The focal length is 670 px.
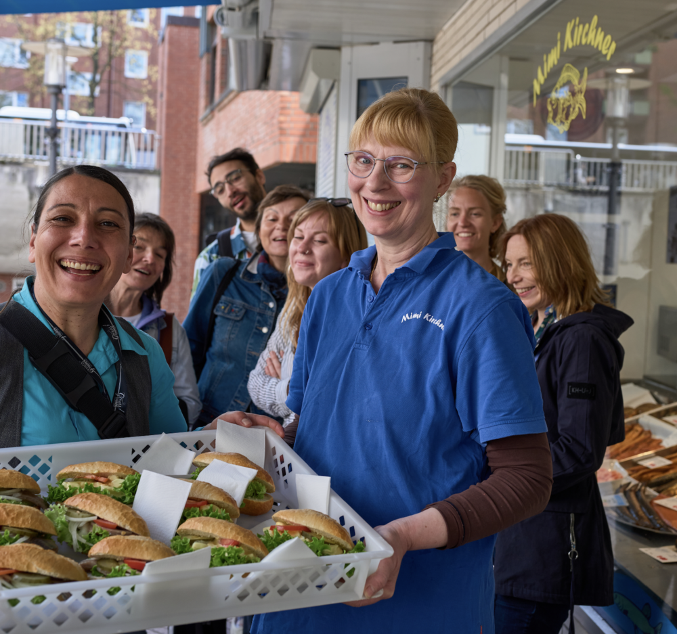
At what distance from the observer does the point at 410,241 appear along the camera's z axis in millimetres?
1908

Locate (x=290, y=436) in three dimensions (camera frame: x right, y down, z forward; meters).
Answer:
(-0.16, 0.40, 2.24)

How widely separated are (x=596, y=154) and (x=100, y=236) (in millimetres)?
4606

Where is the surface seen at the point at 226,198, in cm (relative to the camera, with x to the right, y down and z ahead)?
(-89, -94, 537)

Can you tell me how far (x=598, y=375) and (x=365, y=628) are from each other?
5.02ft

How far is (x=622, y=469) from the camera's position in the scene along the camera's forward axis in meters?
4.50

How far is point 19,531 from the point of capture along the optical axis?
1574mm

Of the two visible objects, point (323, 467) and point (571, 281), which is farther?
point (571, 281)

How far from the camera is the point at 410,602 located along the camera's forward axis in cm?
175

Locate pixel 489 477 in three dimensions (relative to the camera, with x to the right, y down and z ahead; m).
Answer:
(0.37, 0.39, 1.65)

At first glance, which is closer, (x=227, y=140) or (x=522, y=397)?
(x=522, y=397)

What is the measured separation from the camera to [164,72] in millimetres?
22719

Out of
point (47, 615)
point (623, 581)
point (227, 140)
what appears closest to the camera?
point (47, 615)

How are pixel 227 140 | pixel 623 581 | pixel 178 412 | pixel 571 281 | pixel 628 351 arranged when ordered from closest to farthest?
pixel 178 412, pixel 571 281, pixel 623 581, pixel 628 351, pixel 227 140

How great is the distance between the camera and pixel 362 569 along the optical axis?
56.7 inches

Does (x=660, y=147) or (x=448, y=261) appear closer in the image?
(x=448, y=261)

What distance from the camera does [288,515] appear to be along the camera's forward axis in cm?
165

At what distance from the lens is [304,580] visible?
4.66ft

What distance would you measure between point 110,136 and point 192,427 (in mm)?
21147

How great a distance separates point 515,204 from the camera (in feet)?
20.0

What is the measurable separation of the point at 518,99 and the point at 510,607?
4.33 metres

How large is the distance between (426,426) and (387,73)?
664 cm

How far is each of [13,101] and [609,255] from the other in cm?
3623
